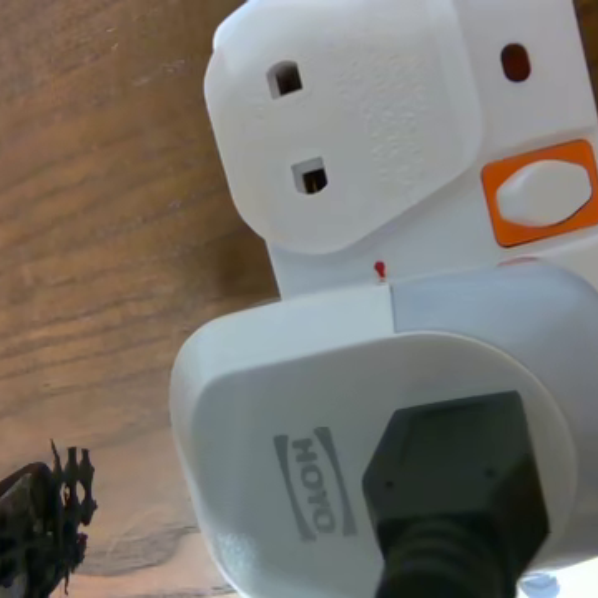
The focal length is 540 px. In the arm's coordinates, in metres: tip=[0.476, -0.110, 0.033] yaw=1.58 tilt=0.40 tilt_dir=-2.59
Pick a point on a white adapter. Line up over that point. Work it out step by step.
White adapter: at (401, 434)
Going straight down, the gripper lands at: (311, 494)
Offset right in the picture ≈ 0.017 m
Offset up in the picture ≈ 0.022 m
Picture right, in the arm's axes = (cos(yaw), sin(yaw)) = (cos(1.58), sin(1.58)) = (-0.009, 1.000)
Picture up, in the arm's axes = (-sin(yaw), cos(yaw)) = (-1.000, -0.009)
Move = offset right × picture right + offset up × picture up = 0.017 × (-0.009, 1.000) + 0.022 × (-1.000, -0.009) = (-0.022, 0.017) m
Target = tip + move = (0.476, -0.110) + (-0.022, 0.017) = (0.454, -0.093) m
Length of the move = √((-0.022)² + 0.017²) = 0.028 m
Lined up to begin with (within 0.02 m)? 0.028 ≥ 0.02, so no
